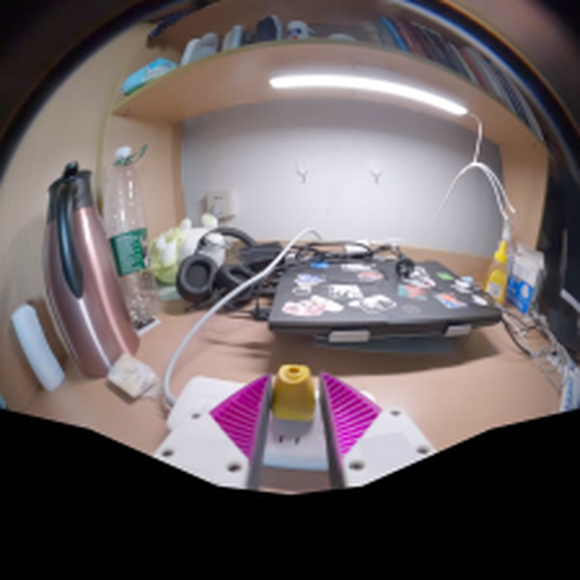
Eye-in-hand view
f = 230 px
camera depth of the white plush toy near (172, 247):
42.0 centimetres
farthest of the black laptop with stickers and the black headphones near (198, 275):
The black headphones
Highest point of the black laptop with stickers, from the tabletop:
6.1 centimetres
